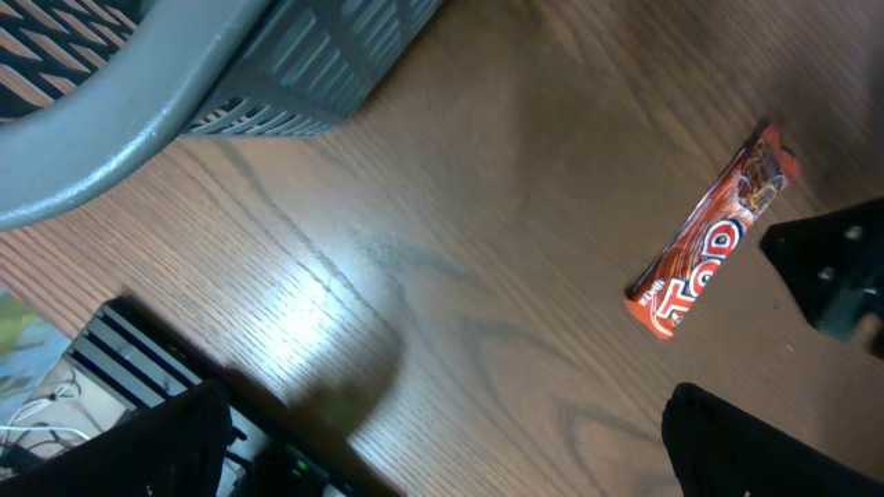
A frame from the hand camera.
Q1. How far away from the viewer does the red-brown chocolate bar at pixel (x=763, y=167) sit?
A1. 34.6 cm

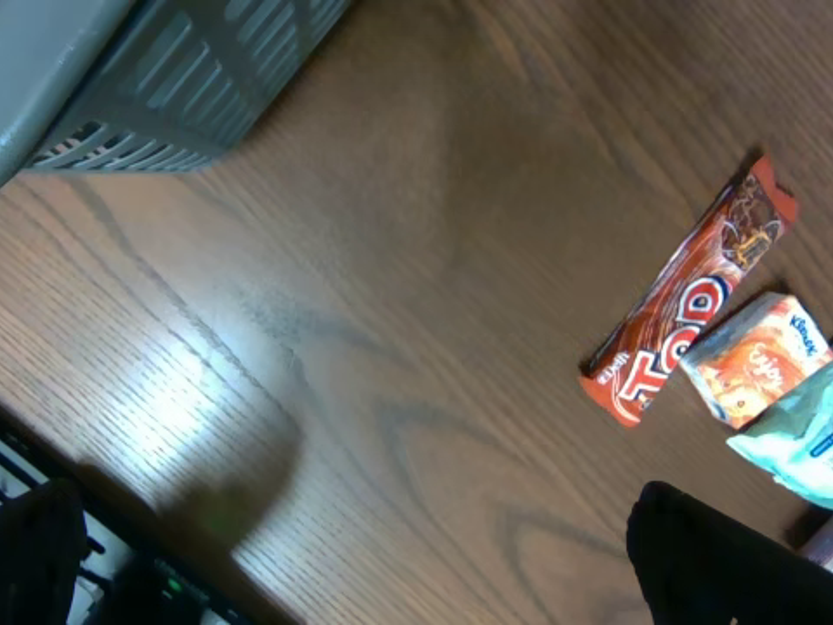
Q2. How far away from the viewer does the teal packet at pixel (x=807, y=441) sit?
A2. 33.6 cm

